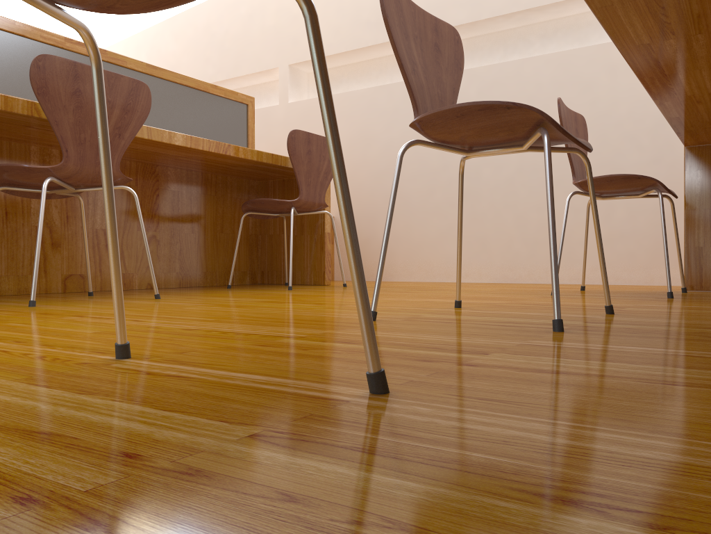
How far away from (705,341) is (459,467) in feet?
2.26

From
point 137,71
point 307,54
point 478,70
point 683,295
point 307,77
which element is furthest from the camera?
point 307,77

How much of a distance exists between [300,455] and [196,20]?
492cm

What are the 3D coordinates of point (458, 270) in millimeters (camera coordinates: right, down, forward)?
(255, 8, 1524)

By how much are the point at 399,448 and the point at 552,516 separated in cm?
12

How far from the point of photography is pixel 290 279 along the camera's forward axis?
260cm

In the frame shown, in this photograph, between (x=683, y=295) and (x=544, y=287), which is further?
(x=544, y=287)

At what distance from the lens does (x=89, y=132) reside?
1798 mm

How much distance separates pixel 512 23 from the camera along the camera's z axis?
137 inches

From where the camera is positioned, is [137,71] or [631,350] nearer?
[631,350]

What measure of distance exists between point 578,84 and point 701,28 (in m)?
2.09

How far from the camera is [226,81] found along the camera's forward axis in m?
4.58

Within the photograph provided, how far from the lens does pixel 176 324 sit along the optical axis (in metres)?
1.15

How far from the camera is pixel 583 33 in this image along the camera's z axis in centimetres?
335

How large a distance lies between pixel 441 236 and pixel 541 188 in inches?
24.9

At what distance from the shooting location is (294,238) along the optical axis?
10.5 feet

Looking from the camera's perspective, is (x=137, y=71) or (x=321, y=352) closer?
(x=321, y=352)

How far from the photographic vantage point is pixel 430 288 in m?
2.75

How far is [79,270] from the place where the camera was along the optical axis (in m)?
2.47

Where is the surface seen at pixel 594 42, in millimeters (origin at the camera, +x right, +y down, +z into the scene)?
(1284, -1210, 3316)

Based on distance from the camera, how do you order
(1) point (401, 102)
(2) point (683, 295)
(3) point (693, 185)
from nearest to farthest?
(2) point (683, 295) < (3) point (693, 185) < (1) point (401, 102)

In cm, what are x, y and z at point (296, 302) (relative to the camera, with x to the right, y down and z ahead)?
(-17, 10, 180)

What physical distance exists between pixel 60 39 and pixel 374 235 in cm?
202
